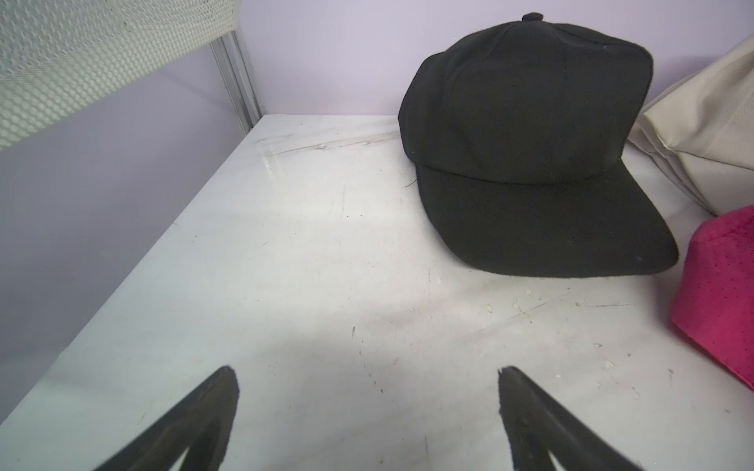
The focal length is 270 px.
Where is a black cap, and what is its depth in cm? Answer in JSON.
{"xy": [519, 108], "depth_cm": 19.3}
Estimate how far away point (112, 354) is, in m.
0.185
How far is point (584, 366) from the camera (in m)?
0.159
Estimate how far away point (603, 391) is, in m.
0.150
